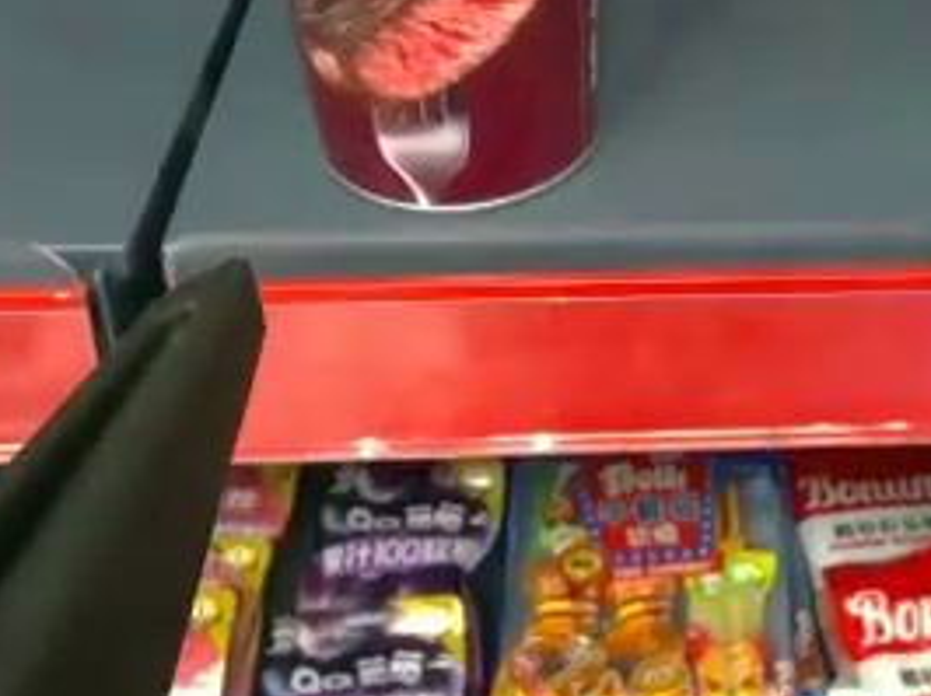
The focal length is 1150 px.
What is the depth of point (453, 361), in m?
0.244
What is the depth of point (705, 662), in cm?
58.9
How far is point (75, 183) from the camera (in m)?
0.261
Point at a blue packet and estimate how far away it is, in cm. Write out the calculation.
Location: (645, 669)
Edges: (505, 627), (796, 627)
Size in pixels = 796 − 505 = 291 px
Real size ≈ 15.3 cm
Distance = focal length × real size / size in pixels = 1150 × 15.3 / 291 = 60.5 cm
